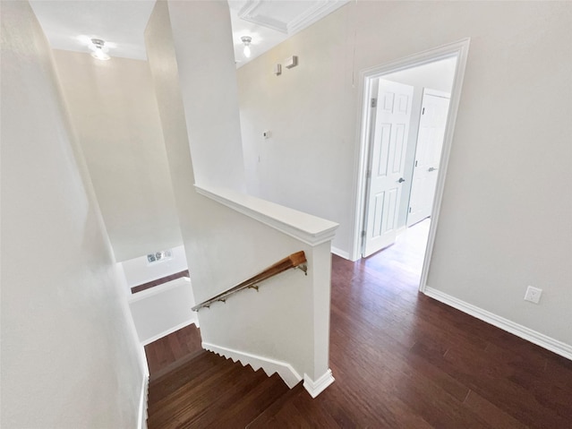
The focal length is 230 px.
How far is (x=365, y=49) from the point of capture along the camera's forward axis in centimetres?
216

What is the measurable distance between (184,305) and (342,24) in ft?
15.8

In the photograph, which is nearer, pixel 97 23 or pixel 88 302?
pixel 88 302

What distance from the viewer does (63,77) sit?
3.04 meters

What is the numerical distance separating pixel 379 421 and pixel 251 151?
13.1 ft

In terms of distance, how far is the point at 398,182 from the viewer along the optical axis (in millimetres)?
3054

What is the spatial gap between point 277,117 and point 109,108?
8.10ft

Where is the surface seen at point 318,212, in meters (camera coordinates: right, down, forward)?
(0.45, -0.02, 3.18)

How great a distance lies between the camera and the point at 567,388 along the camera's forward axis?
1370 millimetres

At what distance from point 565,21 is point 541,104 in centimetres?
41

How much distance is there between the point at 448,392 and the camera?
137cm

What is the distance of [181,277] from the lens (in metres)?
4.70

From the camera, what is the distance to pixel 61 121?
171 cm

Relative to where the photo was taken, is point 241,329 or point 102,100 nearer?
point 241,329

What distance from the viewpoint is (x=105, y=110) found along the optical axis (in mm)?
3384

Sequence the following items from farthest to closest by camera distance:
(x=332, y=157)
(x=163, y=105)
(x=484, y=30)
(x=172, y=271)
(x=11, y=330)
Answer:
(x=172, y=271)
(x=332, y=157)
(x=163, y=105)
(x=484, y=30)
(x=11, y=330)

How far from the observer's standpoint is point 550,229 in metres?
1.49

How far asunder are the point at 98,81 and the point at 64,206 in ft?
10.3

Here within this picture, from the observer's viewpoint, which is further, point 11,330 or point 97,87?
point 97,87

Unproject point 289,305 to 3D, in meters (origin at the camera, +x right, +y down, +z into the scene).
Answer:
(0.02, 0.51, 1.28)

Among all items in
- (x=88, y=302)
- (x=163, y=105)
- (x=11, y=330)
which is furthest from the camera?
(x=163, y=105)

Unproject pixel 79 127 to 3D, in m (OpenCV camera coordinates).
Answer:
(-2.91, -1.22, 3.26)

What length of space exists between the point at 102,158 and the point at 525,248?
4.94 metres
